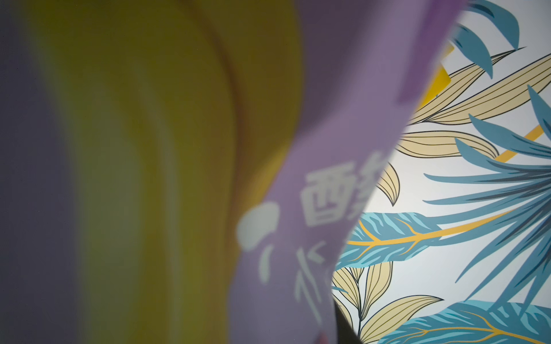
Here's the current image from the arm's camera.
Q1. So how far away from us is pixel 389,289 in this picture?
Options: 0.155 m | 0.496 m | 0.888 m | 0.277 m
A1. 0.496 m

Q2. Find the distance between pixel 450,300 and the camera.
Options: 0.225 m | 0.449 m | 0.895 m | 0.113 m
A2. 0.449 m

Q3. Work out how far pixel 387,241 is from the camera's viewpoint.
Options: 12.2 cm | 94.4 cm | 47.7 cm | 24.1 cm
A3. 47.7 cm

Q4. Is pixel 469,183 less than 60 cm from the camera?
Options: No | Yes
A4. Yes

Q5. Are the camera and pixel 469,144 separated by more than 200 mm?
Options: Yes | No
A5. Yes

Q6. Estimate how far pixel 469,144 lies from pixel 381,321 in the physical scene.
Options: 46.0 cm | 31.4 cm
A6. 46.0 cm

